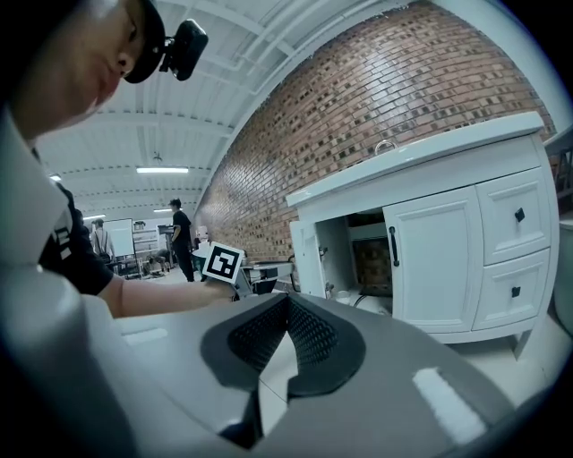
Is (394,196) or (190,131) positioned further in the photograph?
(190,131)

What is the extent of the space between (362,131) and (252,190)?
145.2 centimetres

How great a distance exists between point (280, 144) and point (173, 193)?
473.6cm

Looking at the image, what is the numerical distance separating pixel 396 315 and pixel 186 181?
5.154m

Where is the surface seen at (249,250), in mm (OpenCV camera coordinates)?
(-583, 359, 1992)

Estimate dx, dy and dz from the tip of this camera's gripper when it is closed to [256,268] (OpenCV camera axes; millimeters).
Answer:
(-57, 32, 161)

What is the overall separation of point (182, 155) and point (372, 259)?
4.026 meters

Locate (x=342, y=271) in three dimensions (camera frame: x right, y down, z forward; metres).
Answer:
(0.327, 0.264, 0.755)

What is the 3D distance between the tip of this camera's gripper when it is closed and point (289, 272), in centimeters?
20.5

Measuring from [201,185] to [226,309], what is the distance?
519.6cm

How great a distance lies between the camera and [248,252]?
202.5 centimetres

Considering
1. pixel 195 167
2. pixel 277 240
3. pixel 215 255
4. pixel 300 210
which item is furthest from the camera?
pixel 195 167

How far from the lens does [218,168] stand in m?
2.794

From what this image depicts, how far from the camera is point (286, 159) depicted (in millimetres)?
1263

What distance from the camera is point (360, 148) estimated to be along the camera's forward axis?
0.760 meters

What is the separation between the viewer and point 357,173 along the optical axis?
1.216 ft

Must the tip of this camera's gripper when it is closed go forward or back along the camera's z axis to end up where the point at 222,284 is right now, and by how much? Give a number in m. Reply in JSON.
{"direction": "forward", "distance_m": 0.125}

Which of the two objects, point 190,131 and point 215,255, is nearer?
point 215,255

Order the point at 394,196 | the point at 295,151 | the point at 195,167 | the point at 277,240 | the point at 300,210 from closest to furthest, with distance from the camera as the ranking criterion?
the point at 394,196 → the point at 300,210 → the point at 295,151 → the point at 277,240 → the point at 195,167

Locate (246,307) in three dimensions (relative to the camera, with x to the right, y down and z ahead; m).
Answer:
(-0.027, 0.053, 0.080)

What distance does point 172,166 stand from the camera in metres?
2.419

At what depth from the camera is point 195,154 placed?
2658 mm

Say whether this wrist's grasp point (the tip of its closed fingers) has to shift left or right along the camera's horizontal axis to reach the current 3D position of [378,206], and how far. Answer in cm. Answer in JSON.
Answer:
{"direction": "right", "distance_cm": 28.8}

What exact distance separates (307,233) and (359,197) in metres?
0.238

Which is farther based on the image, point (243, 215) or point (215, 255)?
point (243, 215)

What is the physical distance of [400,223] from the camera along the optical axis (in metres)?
0.329

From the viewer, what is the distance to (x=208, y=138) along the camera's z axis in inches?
90.46
